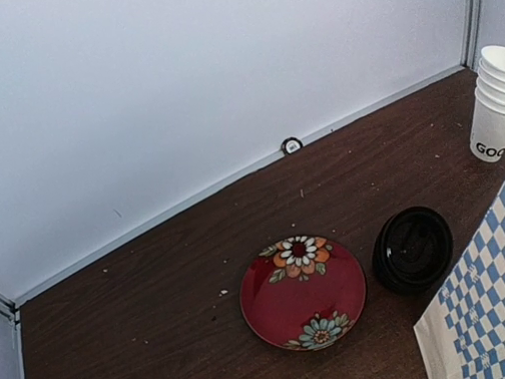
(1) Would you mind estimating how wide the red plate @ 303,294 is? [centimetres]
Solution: 15.4 cm
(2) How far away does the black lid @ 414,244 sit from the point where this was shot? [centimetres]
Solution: 33.7 cm
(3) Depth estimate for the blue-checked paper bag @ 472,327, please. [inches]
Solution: 7.7 in
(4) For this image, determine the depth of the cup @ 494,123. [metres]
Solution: 0.364 m
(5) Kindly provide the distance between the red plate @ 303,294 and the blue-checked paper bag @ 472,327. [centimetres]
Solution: 22.7 cm
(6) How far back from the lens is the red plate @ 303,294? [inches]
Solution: 16.0 in
